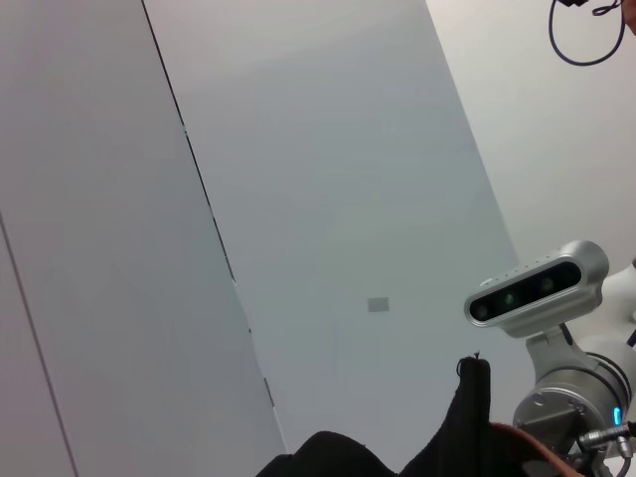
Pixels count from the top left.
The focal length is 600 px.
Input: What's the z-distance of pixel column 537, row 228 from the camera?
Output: 152.7 cm
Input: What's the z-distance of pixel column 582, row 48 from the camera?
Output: 148.0 cm
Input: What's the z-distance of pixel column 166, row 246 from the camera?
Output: 79.8 cm
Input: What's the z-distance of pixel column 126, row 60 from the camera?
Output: 86.7 cm
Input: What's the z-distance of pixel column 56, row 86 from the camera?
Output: 70.0 cm
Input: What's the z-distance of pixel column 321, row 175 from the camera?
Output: 90.4 cm
